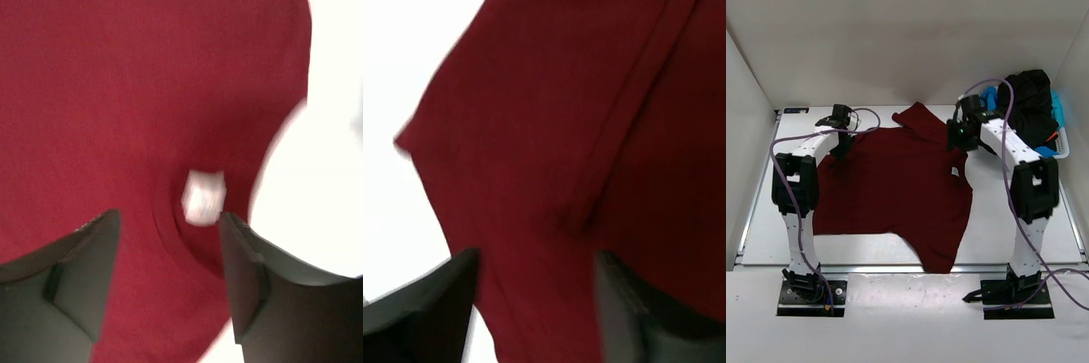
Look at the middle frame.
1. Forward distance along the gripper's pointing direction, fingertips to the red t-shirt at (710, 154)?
0.023 metres
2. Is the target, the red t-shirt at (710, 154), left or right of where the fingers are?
right
